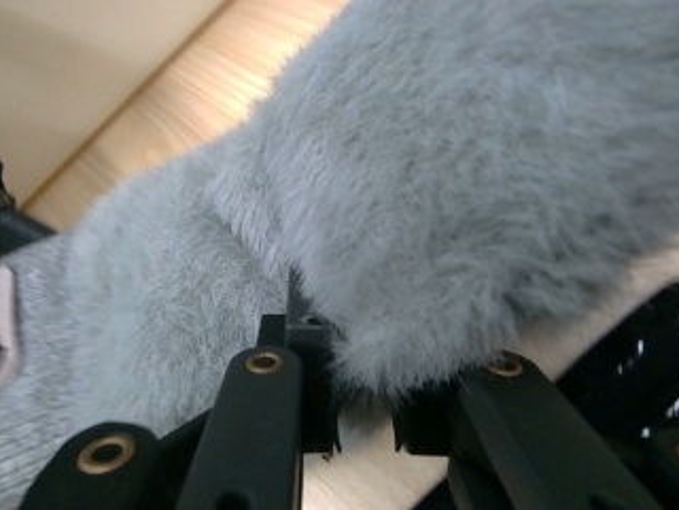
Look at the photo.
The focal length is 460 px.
Query: Depth estimate for pixel [618, 432], please.
[a] 6.8 cm
[b] 11.7 cm
[c] 20.0 cm
[d] 4.0 cm
Result: [b] 11.7 cm
Query: Is the separation between pixel [620, 400] and the camera under 20 cm?
[a] No
[b] Yes
Result: [b] Yes
Query: What is the distance between the camera and pixel [102, 45]?
[a] 23.5 cm
[b] 14.3 cm
Result: [a] 23.5 cm
